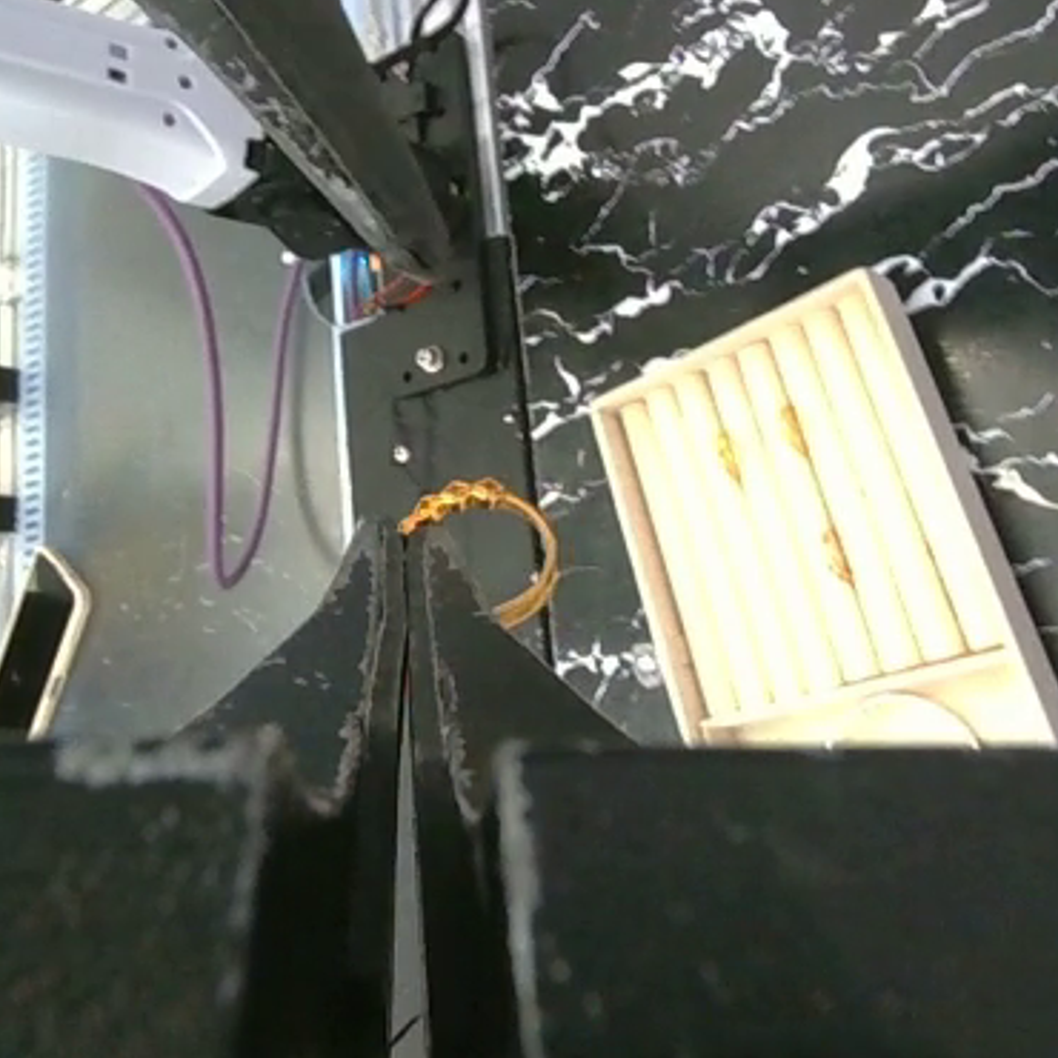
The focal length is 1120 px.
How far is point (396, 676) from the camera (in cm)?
9.4
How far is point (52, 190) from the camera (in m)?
0.928
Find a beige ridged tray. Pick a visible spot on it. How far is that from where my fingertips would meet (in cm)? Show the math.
Where the fingertips would meet: at (406, 541), depth ≈ 14.9 cm
Beige ridged tray: at (824, 576), depth ≈ 43.0 cm
Ahead = object depth - fingertip depth = 43.0 - 14.9 = 28.1 cm
Right of the fingertips ≈ 15.8 cm
Down from the fingertips ≈ 5.0 cm
Total distance = √(ahead² + right² + down²) = √(28.1² + 15.8² + 5.0²) = 32.6 cm
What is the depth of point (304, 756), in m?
0.074
